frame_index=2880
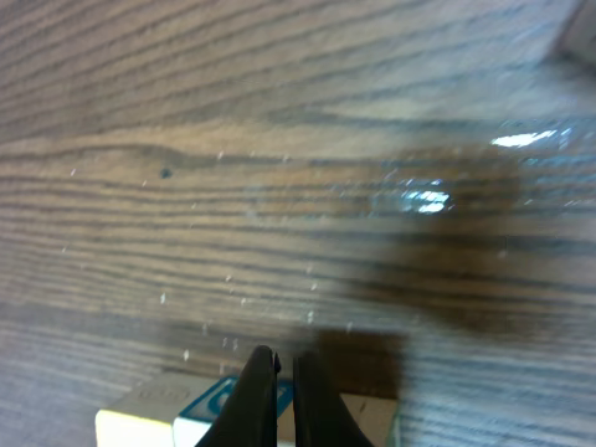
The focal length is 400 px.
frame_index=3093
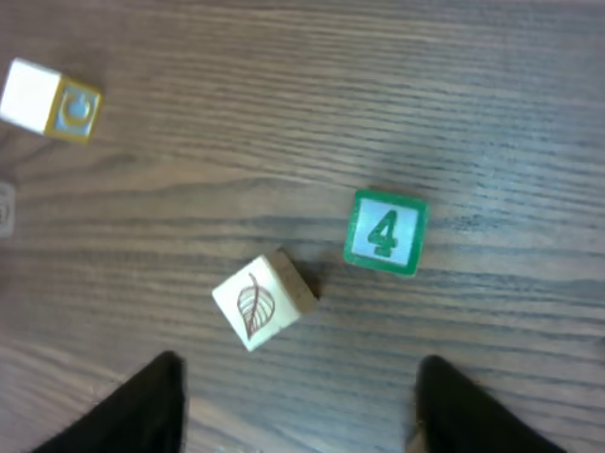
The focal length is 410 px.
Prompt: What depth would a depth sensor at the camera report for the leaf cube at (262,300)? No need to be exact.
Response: 171 mm.

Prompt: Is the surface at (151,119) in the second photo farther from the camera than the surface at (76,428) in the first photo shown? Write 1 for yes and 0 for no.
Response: 1

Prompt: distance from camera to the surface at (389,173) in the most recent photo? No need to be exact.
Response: 187 mm.

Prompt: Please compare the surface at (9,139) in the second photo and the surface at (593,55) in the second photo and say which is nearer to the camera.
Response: The surface at (593,55) in the second photo.

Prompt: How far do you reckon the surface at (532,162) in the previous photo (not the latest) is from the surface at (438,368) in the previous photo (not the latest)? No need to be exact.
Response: 62 mm.

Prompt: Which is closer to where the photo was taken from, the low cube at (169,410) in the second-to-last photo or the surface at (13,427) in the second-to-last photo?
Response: The low cube at (169,410) in the second-to-last photo.

